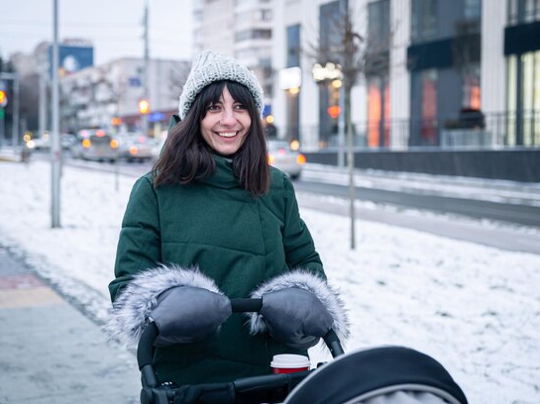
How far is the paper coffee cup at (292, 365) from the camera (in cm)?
246.9
